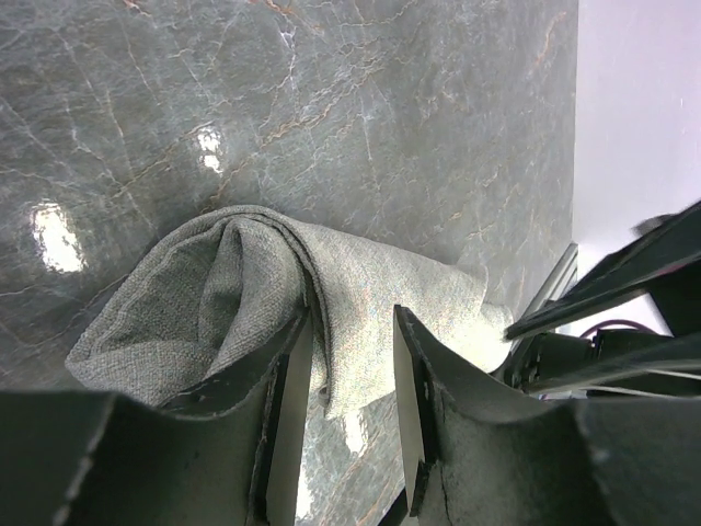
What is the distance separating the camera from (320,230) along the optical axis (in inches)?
6.42

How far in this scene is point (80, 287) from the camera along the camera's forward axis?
12.2 centimetres

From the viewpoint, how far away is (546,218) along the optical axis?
1.833 ft

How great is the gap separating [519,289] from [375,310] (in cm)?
36.3

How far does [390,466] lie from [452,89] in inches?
10.31

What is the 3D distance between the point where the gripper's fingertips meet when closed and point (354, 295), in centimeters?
1.3

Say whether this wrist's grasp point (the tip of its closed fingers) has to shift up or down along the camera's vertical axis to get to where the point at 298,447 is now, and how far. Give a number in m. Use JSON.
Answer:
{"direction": "down", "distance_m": 0.028}

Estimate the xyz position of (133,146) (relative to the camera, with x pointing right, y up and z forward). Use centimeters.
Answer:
(-6.8, 3.6, 13.0)

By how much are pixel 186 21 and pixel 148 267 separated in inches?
3.22

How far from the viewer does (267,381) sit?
85mm

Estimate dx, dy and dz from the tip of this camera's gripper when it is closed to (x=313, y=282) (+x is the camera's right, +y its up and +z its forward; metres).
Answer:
(-0.013, 0.013, -0.005)

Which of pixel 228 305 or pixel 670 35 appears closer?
pixel 228 305

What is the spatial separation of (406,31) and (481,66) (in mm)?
118

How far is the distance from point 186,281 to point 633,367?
15.5 centimetres

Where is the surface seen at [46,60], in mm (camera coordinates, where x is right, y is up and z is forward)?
(-81, 53, 110)

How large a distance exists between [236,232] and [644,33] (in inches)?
27.67

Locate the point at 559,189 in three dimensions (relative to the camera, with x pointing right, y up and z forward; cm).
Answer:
(28.9, 10.8, 61.0)

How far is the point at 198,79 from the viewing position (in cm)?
14.5

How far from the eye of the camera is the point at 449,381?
0.084 m

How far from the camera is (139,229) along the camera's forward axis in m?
0.134

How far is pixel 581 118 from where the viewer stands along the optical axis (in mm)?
669

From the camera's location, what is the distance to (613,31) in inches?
23.94

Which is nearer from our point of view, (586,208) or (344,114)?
(344,114)

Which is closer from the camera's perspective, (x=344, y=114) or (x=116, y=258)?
(x=116, y=258)

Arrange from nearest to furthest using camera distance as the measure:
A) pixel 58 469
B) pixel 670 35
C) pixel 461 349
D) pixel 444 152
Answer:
pixel 58 469, pixel 461 349, pixel 444 152, pixel 670 35

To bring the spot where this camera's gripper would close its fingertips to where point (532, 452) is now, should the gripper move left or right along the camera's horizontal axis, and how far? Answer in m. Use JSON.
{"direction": "right", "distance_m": 0.018}

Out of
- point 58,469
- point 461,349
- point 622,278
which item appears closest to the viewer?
point 58,469
